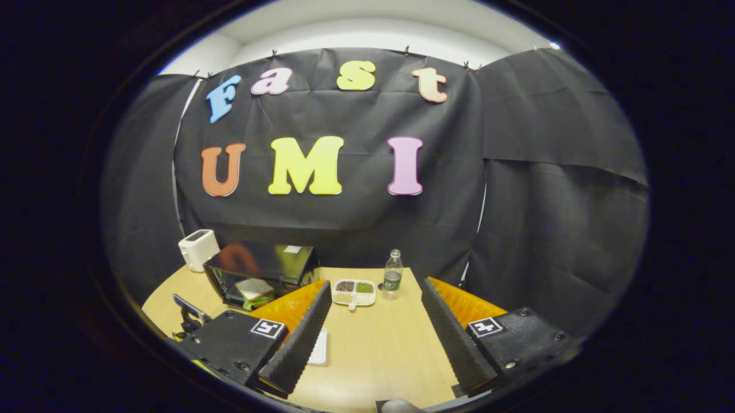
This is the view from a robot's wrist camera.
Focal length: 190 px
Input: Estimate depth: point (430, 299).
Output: The camera is 11.6 cm from point (430, 299).
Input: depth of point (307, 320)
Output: The camera is 8.1 cm from point (307, 320).
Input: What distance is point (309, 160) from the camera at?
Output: Its depth is about 76.2 cm.
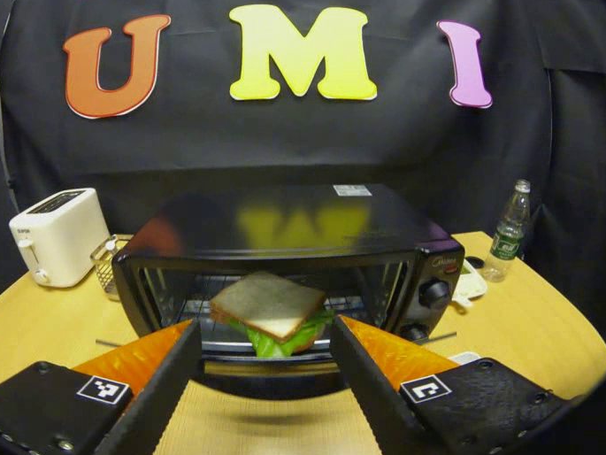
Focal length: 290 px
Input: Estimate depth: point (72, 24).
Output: The camera is 33.1 cm from point (72, 24).
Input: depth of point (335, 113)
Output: The camera is 54.7 cm from point (335, 113).
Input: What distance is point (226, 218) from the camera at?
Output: Its depth is about 27.6 cm.
